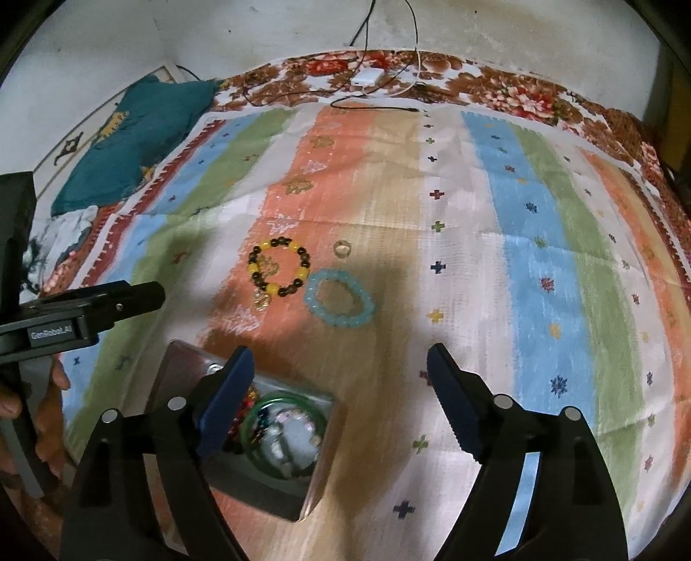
What's the length of the vector from the spot at pixel (347, 499) to the spot at pixel (507, 406)? [metres] -> 0.160m
So how far away from us is the spot at pixel (534, 187) in this picture? [metres] -> 0.313m
What's the depth of the spot at pixel (120, 216) in this frame? [metres] -> 0.393m
How far from the camera would you say the spot at pixel (347, 499) is? [metres] -> 0.153m
